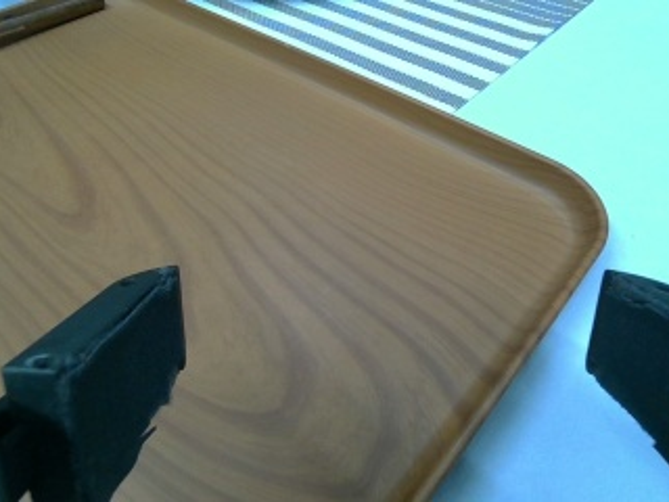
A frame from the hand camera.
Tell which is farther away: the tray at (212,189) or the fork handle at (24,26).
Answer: fork handle
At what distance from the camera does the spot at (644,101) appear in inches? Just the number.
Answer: 9.3
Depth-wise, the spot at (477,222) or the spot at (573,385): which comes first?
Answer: spot at (573,385)
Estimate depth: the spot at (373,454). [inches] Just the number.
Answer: 5.0
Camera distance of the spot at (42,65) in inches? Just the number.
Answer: 10.9
